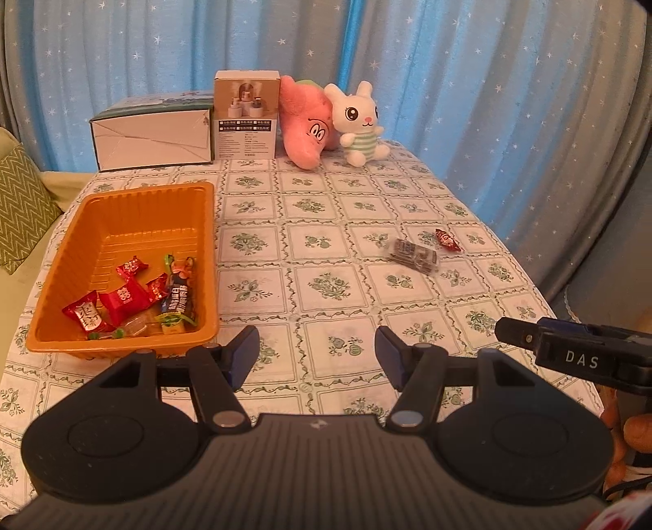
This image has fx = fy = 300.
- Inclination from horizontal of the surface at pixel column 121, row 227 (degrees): 73
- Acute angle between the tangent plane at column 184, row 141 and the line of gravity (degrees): 2
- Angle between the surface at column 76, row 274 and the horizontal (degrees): 77
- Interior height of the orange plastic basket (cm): 6.6
